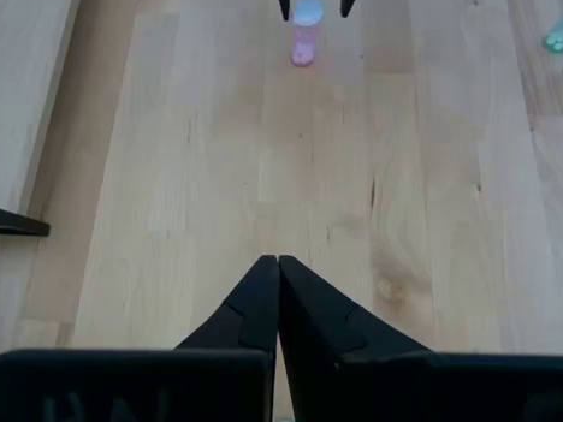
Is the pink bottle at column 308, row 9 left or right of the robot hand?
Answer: Easy: right.
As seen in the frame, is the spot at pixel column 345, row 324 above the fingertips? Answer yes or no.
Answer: No.
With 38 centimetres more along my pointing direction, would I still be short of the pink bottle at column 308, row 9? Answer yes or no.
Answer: No.
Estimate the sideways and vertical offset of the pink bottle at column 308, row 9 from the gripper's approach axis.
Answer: Move 4.4 centimetres to the right and 10.2 centimetres up.
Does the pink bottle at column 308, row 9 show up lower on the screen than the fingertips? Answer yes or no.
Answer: No.
